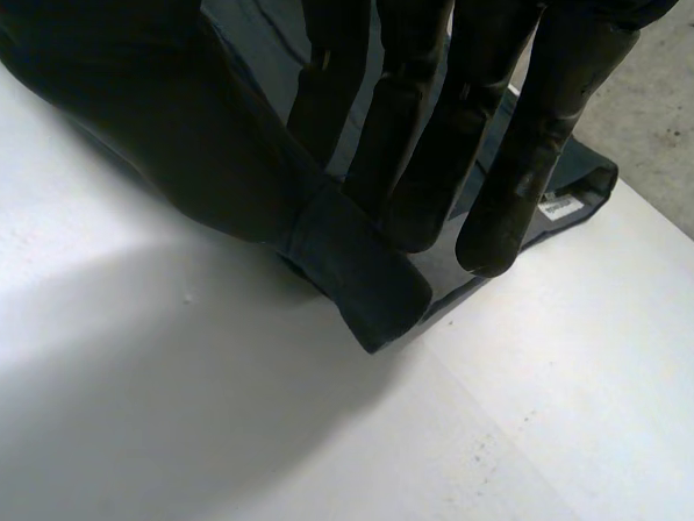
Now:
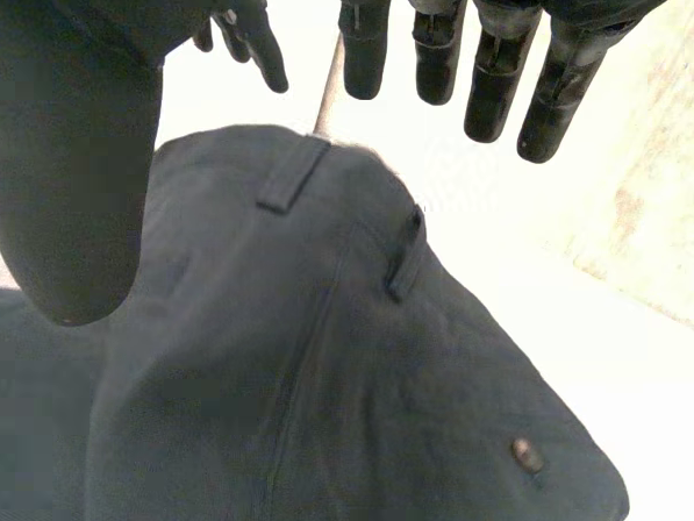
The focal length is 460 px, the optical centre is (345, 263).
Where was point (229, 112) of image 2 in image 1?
out of view
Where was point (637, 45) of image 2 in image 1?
out of view
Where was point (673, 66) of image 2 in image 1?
out of view
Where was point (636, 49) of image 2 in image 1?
out of view
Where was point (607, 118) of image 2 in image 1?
out of view
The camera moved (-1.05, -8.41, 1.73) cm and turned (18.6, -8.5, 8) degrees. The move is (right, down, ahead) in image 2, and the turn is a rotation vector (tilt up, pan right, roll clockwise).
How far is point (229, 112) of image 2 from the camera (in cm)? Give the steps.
In image 1: out of view, so can't triangulate
Estimated depth ≈ 82.5 cm
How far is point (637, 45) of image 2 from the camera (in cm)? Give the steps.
In image 1: out of view, so can't triangulate
Estimated depth ≈ 56.3 cm
